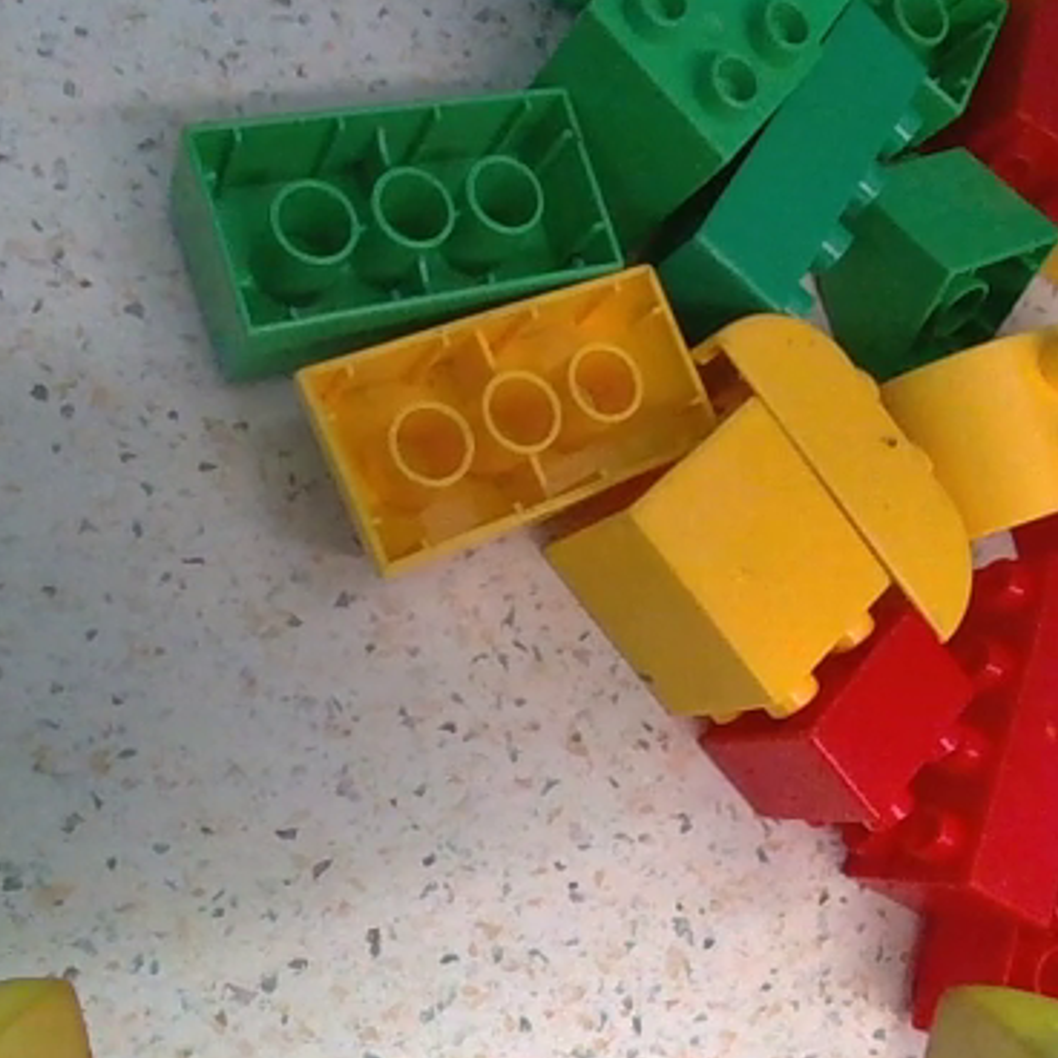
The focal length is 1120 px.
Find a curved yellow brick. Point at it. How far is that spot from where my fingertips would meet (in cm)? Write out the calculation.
Where the fingertips would meet: at (503, 1045), depth ≈ 9.3 cm
Curved yellow brick: at (780, 360), depth ≈ 17.9 cm
Ahead = object depth - fingertip depth = 17.9 - 9.3 = 8.6 cm
Right of the fingertips ≈ 4.5 cm
Down from the fingertips ≈ -7.8 cm
Straight-line distance = √(ahead² + right² + down²) = √(8.6² + 4.5² + (-7.8)²) = 12.5 cm
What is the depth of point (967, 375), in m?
0.192
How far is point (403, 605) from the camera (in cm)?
18.3
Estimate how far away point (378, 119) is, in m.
0.169
